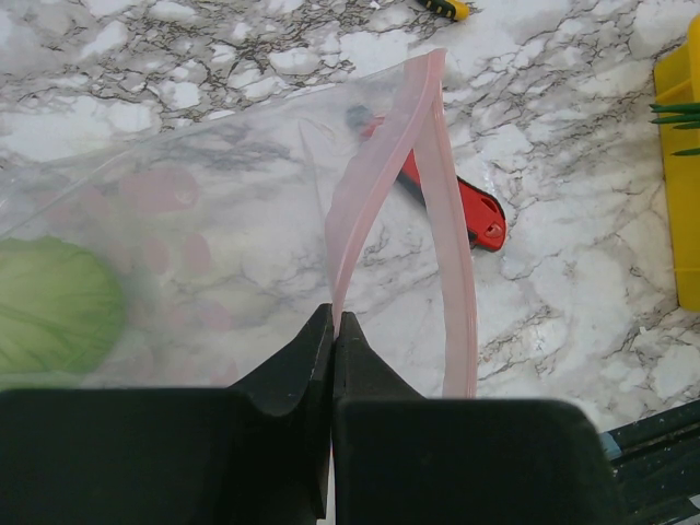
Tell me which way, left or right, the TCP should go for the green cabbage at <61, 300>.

left

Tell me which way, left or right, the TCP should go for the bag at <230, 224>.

left

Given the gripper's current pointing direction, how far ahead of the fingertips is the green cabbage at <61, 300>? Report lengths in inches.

2.5

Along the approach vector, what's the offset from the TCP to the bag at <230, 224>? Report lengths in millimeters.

158

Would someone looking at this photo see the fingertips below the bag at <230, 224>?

yes

